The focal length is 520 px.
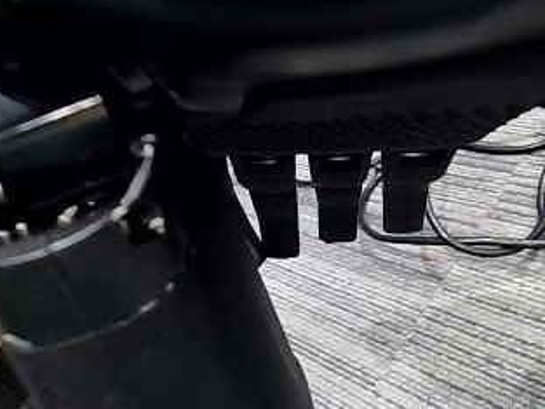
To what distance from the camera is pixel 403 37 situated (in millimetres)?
51

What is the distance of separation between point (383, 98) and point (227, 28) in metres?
0.019

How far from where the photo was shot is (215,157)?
0.236ft

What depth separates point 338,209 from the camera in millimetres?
149

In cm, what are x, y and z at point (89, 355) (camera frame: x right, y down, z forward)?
(-2.1, 1.7, 5.8)

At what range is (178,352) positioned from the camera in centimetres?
6.2

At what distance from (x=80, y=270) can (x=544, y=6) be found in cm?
5.0

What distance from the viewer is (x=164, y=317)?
6.0 cm

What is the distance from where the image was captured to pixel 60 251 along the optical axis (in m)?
0.053

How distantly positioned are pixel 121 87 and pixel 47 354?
30 millimetres

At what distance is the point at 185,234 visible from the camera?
0.062m

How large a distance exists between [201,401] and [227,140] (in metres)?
0.034

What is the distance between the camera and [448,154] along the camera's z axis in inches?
3.59

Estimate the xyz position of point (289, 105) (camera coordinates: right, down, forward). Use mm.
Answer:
(2, -11, 61)

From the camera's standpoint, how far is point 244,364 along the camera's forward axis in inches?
2.76

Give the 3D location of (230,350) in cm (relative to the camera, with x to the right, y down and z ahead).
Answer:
(-0.6, 2.0, 6.8)
